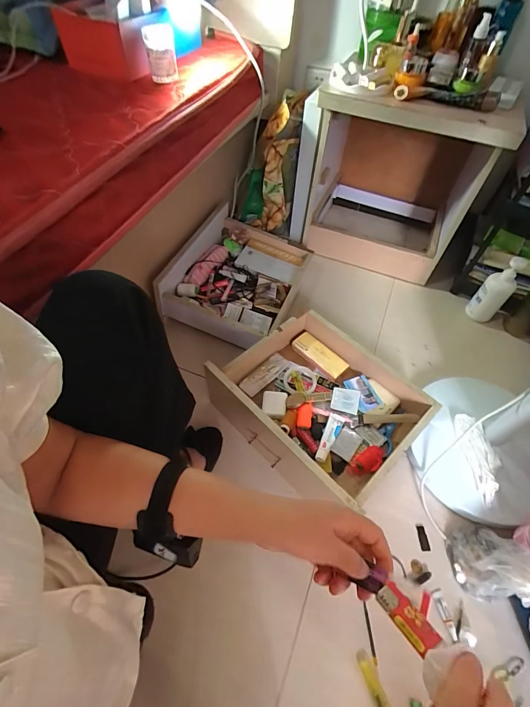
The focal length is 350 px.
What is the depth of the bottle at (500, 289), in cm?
95.7
